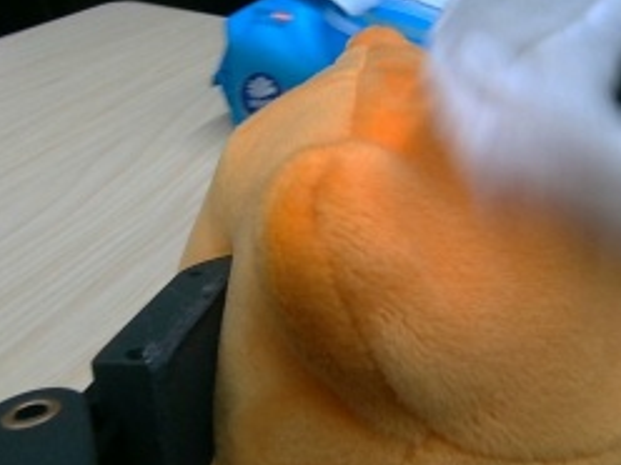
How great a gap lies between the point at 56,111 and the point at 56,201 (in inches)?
4.45

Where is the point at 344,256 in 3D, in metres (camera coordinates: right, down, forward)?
(0.004, 0.003, 0.061)

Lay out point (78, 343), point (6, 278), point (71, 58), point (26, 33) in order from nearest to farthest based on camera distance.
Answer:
point (78, 343) → point (6, 278) → point (71, 58) → point (26, 33)

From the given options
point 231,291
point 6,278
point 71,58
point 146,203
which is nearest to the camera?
point 231,291

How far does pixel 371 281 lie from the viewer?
61 millimetres

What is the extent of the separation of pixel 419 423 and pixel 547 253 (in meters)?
0.026

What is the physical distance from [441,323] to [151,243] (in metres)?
0.229

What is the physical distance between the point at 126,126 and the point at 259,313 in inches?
12.73

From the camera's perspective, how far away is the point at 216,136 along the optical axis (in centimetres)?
35.1

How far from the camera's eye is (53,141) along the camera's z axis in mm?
358

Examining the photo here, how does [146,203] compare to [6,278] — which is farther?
[146,203]

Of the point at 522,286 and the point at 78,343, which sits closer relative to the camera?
the point at 522,286

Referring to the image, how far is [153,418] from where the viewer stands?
0.068 meters

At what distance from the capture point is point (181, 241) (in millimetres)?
272

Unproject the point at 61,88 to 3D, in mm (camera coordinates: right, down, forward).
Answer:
(-175, -102, 421)

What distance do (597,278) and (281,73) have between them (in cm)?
26.1

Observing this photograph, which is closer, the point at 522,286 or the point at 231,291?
the point at 522,286

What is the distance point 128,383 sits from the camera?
6.8 cm

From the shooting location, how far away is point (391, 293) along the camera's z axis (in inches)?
2.39

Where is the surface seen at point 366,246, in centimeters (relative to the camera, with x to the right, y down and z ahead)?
(0.7, 0.2, 6.2)

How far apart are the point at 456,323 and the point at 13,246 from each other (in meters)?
0.267

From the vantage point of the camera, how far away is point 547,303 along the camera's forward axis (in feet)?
0.202

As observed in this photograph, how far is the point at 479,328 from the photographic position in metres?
0.060
